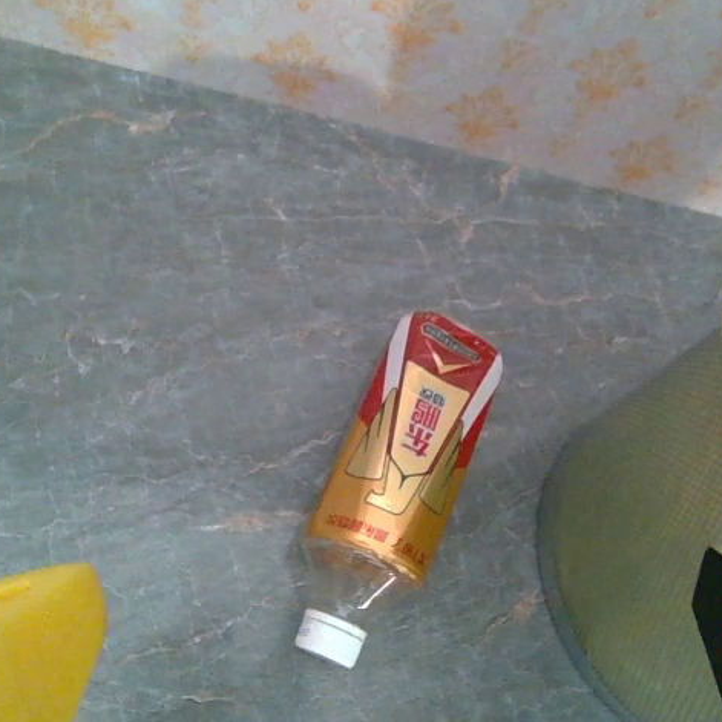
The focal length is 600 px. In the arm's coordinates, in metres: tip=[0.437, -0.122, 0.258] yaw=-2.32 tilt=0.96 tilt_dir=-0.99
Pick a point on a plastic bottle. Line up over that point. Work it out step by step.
Plastic bottle: at (377, 521)
Going straight down, the gripper lands at: (248, 635)
Error right in the picture ~ 0.048 m
Error up in the picture ~ 0.046 m
Picture right, in the arm's axes = (cos(yaw), sin(yaw)) = (cos(-2.32), sin(-2.32)) = (-0.681, -0.732)
Picture up, in the arm's axes = (-sin(yaw), cos(yaw)) = (0.732, -0.681)
Move = error right * picture right + error up * picture up = 0.048 * (-0.681, -0.732) + 0.046 * (0.732, -0.681) = (0.001, -0.066) m
Target = tip + move = (0.437, -0.122) + (0.001, -0.066) = (0.438, -0.188) m
Distance to move = sqrt(0.001**2 + (-0.066)**2) = 0.066 m
Lined up to begin with (within 0.02 m)? 0.066 >= 0.02, so no
